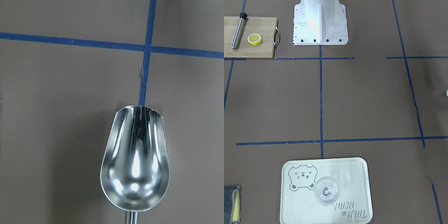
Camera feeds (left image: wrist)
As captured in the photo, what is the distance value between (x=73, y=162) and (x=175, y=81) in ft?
0.67

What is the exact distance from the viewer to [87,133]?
34.4 centimetres

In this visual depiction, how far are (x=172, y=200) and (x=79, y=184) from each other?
15.0 cm

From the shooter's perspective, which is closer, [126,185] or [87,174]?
[126,185]

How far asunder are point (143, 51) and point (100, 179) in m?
0.21

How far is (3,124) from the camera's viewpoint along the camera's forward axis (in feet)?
1.18

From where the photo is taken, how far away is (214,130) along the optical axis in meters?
0.32

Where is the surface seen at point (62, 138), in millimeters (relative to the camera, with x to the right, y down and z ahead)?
(-78, 43, 349)

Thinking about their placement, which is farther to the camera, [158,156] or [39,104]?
[39,104]

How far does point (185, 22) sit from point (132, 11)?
8.2cm

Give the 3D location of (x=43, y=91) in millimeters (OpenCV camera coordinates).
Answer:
(-109, -33, 350)

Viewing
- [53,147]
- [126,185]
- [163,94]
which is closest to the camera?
[126,185]

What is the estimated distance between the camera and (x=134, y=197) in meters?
0.31

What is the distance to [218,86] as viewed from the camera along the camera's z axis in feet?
1.05

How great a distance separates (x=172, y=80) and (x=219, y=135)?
0.368ft

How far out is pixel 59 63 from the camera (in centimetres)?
34.5

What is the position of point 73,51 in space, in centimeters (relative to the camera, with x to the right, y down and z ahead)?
(-6.0, -9.5, 34.2)

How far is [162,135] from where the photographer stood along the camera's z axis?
0.32m

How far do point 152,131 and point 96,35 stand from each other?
17.1 cm

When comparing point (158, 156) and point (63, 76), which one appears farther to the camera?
point (63, 76)

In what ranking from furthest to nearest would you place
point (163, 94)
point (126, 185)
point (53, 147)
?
point (53, 147) → point (163, 94) → point (126, 185)

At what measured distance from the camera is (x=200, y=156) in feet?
1.07

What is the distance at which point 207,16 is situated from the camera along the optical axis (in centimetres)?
31.8
